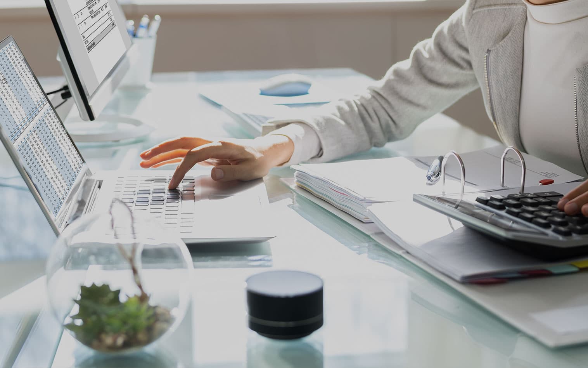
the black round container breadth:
0.07 m.
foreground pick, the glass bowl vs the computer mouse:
The glass bowl.
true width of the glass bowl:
0.12 m.
